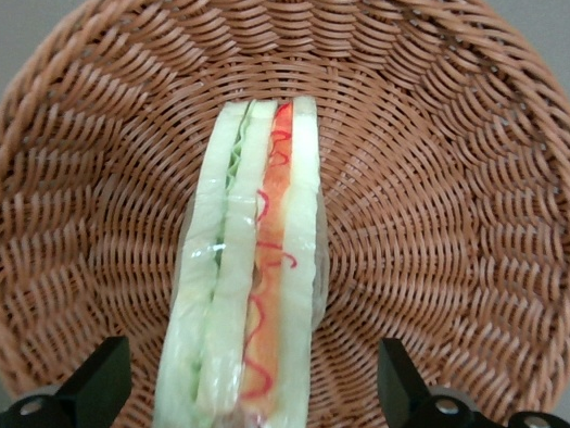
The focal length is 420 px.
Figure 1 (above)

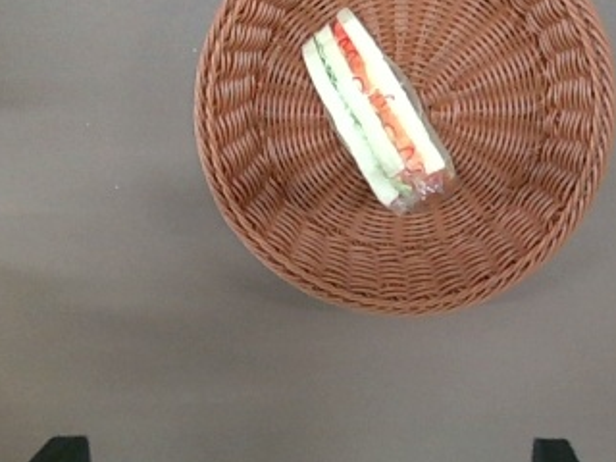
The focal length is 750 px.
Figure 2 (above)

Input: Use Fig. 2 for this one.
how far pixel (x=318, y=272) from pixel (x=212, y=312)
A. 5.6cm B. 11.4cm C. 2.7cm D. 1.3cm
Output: B
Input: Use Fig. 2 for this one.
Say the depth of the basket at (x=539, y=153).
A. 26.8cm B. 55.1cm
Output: B
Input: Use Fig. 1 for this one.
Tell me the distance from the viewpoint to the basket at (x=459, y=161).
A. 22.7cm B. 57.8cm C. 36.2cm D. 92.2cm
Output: A
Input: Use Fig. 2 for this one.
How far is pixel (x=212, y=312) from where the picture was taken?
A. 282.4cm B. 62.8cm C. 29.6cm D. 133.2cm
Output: B
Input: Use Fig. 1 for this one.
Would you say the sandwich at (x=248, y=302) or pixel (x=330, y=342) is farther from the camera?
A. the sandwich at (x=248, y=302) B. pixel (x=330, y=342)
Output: B
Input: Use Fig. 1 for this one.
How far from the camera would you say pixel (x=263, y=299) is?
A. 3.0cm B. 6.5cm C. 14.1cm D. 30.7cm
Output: C
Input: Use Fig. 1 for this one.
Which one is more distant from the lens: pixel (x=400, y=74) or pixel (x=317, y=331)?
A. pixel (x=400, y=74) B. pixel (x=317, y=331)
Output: B
